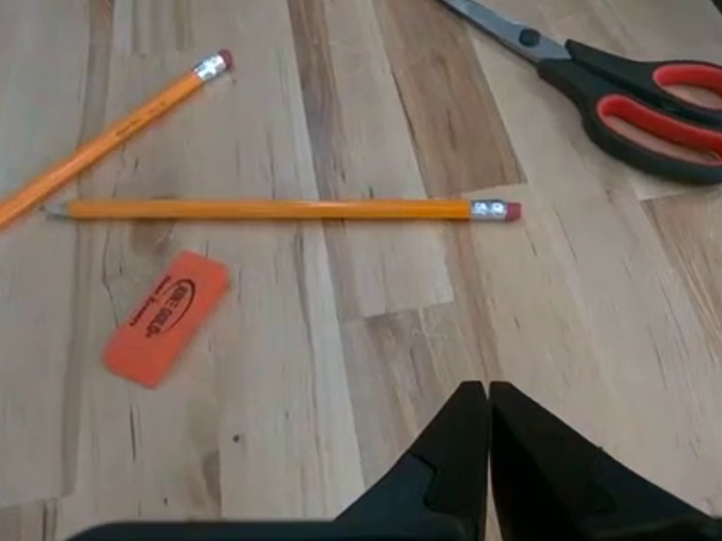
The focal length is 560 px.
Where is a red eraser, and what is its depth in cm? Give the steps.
Position in the image: (163, 316)
Opposite edges: (123, 376), (210, 258)
Size in the image = sqrt((210 - 123)^2 + (376 - 258)^2) = 147 px
Real size: about 5.0 cm
Distance = focal length * real size / size in the image = 560 * 5.0 / 147 = 19.0 cm
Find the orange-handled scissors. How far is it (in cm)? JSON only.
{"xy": [635, 93], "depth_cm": 25.4}
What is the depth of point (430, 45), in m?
0.274
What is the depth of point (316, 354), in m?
0.193
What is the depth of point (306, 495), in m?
0.171
